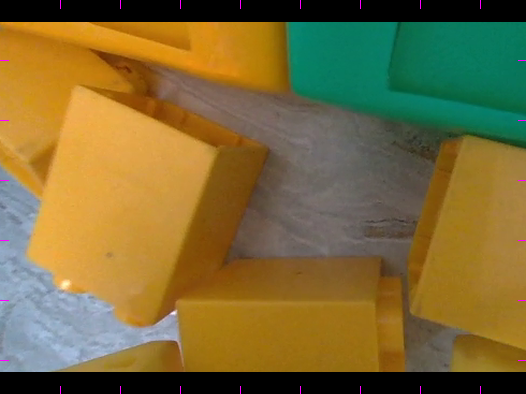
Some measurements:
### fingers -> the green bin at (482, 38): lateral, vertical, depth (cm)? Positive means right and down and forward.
(2.1, -6.8, -1.2)

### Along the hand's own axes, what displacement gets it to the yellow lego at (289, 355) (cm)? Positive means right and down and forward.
(-0.5, -1.3, -1.2)

